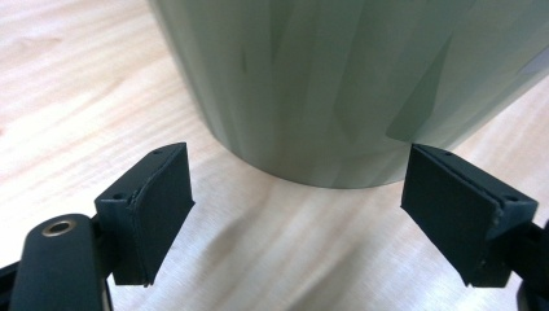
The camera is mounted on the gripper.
The range from the camera to the spot at pixel (439, 195) is 7.7 centimetres.
The spot at pixel (23, 218) is farther from the camera than the spot at pixel (212, 69) by 2.5 centimetres.
With the spot at pixel (447, 224) set to zero depth, the spot at pixel (251, 222) sits at 4.6 centimetres.
The estimated depth of the spot at pixel (247, 157) from the camera is 13.0 centimetres.
Measured from the camera, the spot at pixel (500, 222) is 6.0 centimetres away.
The spot at pixel (212, 69) and the spot at pixel (447, 224) sit about 8.4 centimetres from each other.
